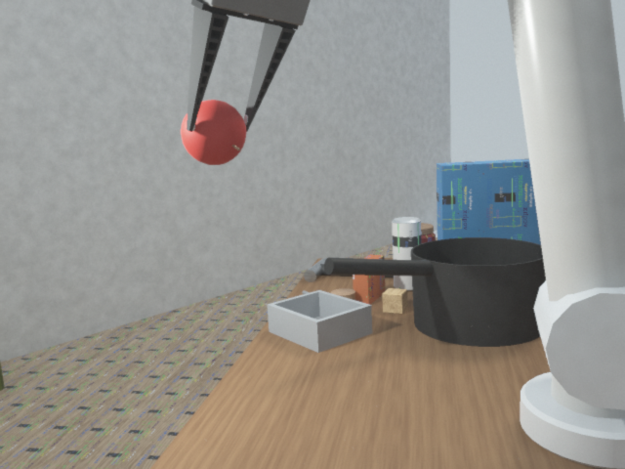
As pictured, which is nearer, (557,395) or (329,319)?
(557,395)

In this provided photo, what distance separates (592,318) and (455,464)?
0.585ft

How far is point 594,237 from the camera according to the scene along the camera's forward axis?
19.48 inches

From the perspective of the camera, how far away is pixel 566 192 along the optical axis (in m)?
0.50

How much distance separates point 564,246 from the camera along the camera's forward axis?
50.9cm

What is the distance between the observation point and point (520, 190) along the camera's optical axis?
986mm

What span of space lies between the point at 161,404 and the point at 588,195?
7.174 feet

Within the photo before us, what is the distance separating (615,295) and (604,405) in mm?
99

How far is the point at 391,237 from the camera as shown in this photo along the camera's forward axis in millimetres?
5307

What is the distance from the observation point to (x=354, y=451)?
1.808 ft

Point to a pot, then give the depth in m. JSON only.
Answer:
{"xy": [466, 289], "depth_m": 0.781}

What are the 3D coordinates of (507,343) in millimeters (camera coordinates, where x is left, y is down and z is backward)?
(-267, 149, -788)

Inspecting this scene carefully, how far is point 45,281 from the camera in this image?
3049 mm

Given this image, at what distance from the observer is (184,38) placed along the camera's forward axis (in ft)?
11.60

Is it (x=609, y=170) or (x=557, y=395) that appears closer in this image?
(x=609, y=170)

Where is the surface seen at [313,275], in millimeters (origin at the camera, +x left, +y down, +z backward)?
(-3, 82, -1165)

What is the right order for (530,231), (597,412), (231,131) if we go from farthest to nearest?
(530,231) > (231,131) > (597,412)

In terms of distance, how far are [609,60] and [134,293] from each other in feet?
10.74
